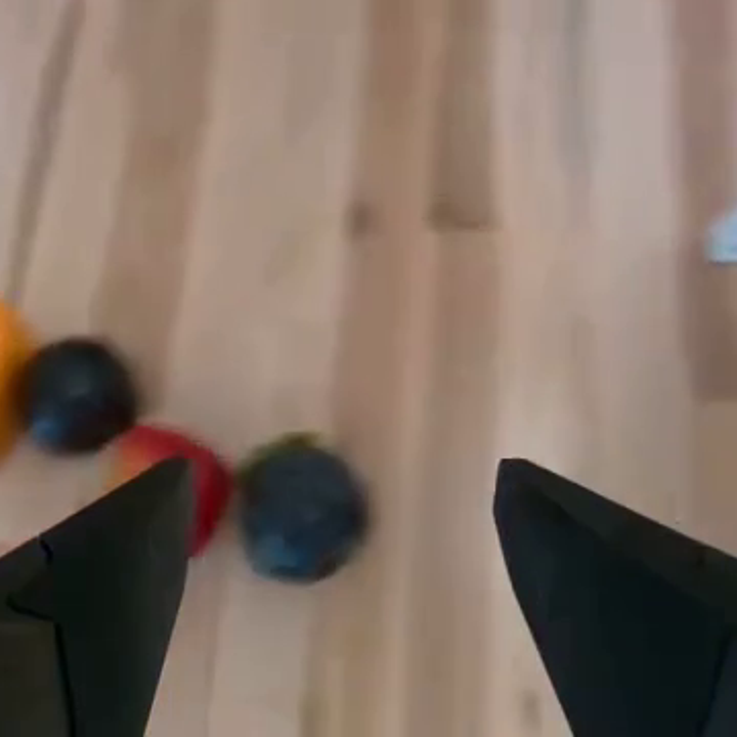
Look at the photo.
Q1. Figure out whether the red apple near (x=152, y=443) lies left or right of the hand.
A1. left

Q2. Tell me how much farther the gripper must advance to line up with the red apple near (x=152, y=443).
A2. 0.170m

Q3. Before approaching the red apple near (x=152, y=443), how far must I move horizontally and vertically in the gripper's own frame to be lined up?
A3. left by 0.071m, down by 0.079m

